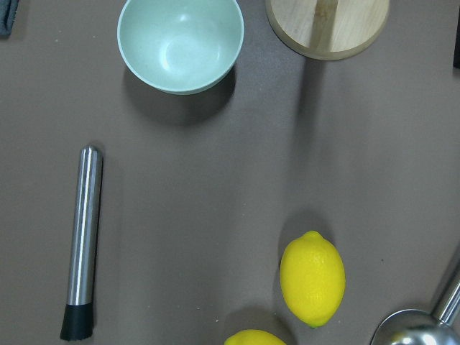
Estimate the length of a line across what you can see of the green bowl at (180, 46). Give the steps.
True size ≈ 12.8 cm
Edges: (118, 47), (241, 47)
Apparent size = 241 − 118 = 123 px
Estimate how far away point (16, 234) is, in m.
0.382
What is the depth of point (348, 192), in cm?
38.0
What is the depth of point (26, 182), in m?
0.389
